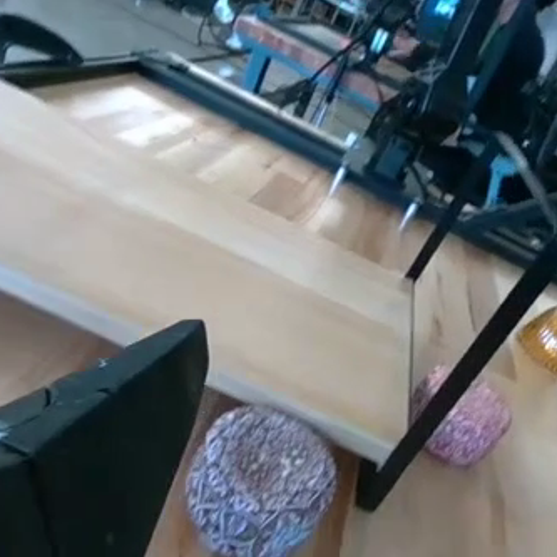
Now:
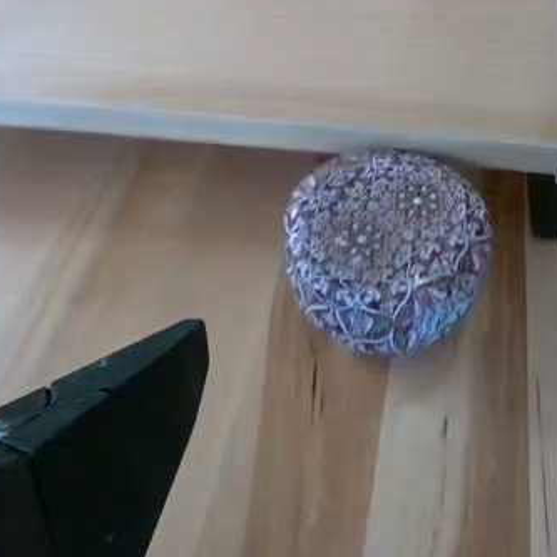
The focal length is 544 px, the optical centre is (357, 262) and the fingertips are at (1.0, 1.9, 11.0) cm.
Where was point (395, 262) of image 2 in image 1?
[272, 489]
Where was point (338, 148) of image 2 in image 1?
[251, 400]
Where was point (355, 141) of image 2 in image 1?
[262, 400]
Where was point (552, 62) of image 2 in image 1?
[390, 390]
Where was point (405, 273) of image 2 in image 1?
[277, 498]
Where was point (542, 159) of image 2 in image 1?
[375, 451]
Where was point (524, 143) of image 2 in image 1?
[366, 436]
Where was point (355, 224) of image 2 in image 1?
[252, 455]
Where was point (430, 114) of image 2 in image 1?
[315, 399]
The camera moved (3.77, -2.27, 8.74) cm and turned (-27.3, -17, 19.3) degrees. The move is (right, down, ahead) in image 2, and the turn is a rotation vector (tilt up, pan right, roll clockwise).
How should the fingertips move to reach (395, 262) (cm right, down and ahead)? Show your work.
In image 1: (272, 489)
Lens distortion: small
Corrected for the turn = (272, 489) rotated by (27.3, 17, -19.3) degrees = (467, 209)
Disparity in x = 467 - 395 = 72 px
Pixels from centre = 467 - 357 = 110 px
Depth = (focal length * move right - pixels from centre * move ahead) / disparity = (544 * 3.77 - 110 * 8.74) / 72 = (2050.88 - 961.4) / 72 = 1089.48 / 72 = 15.1 cm
Right of the camera = (x - centre x) * depth / focal length = (395 - 357) * 15.1 / 544 = 1.1 cm
Down from the camera = (y - centre y) * depth / focal length = (262 - 262) * 15.1 / 544 = 0.0 cm
From the fingertips = (right, down, depth) - fingertips = (1.1, 0.0, 15.1) - (1.0, 1.9, 11.0) = (0.1, -1.9, 4.1) cm
Between the fingers? no
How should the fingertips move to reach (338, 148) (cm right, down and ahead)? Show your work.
In image 1: (251, 400)
Lens distortion: small
Corrected for the turn = (251, 400) rotated by (27.3, 17, -19.3) degrees = (421, 138)
Disparity in x = 421 - 338 = 83 px
Pixels from centre = 421 - 357 = 64 px
Depth = (focal length * move right - pixels from centre * move ahead) / disparity = (544 * 3.77 - 64 * 8.74) / 83 = (2050.88 - 559.36) / 83 = 1491.52 / 83 = 18.0 cm
Right of the camera = (x - centre x) * depth / focal length = (338 - 357) * 18.0 / 544 = -0.6 cm
Down from the camera = (y - centre y) * depth / focal length = (148 - 262) * 18.0 / 544 = -3.8 cm
From the fingertips = (right, down, depth) - fingertips = (-0.6, -3.8, 18.0) - (1.0, 1.9, 11.0) = (-1.6, -5.7, 7.0) cm
Between the fingers? no
